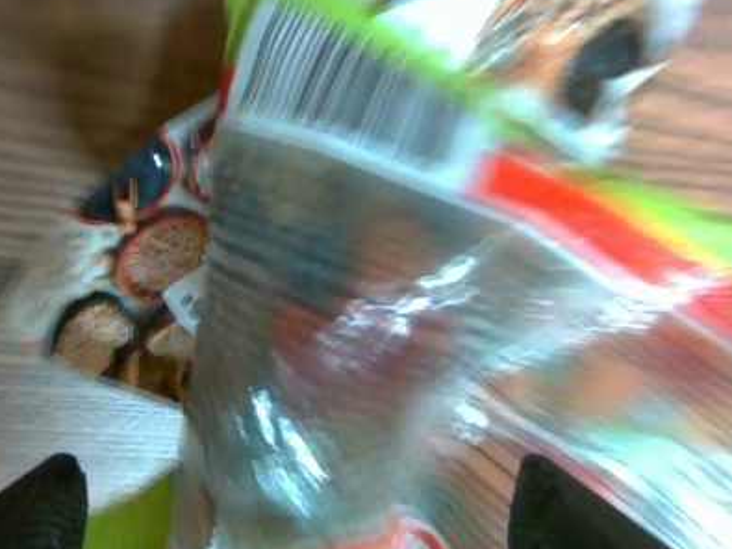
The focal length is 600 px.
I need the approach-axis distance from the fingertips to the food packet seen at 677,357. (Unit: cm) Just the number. 10.3
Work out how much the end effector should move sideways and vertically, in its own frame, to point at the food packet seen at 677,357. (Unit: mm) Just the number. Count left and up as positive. (-135, -44)
